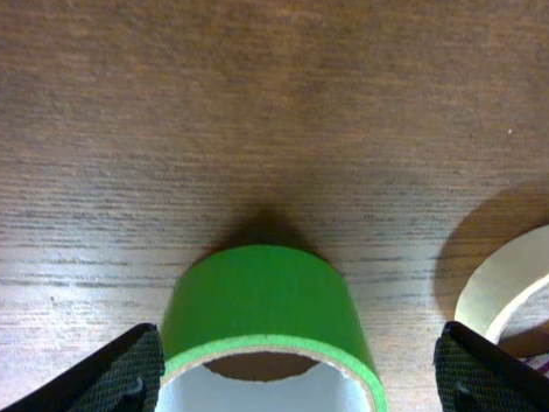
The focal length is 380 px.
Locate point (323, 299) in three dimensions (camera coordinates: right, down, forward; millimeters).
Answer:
(18, 34, 137)

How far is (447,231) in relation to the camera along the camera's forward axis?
0.157 meters

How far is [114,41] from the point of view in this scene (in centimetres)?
12.6

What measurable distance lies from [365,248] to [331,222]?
20 mm

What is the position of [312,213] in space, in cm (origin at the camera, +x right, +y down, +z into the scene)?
(1.6, 0.3, 15.3)

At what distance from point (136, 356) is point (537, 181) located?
0.158 metres

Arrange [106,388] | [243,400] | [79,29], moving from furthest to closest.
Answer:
[243,400] > [79,29] > [106,388]

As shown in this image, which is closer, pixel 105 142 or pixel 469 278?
pixel 105 142

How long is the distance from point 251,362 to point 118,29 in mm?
154

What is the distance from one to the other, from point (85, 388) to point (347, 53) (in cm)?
11.7

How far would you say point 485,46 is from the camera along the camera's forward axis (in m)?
0.125

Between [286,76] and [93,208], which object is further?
[93,208]

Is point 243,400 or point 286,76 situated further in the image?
point 243,400

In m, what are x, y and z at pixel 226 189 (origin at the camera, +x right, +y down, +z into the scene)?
(-0.018, -0.006, 0.149)

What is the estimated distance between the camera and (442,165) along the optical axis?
0.144m

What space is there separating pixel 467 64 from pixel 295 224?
0.087m

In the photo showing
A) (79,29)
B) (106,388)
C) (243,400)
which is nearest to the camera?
(106,388)

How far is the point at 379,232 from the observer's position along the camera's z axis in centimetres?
15.7

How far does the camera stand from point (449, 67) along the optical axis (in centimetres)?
12.9

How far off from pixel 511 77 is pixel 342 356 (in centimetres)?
11.5

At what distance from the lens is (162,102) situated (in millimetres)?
134

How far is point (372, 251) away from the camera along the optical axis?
6.36 inches

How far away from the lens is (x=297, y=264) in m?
0.150
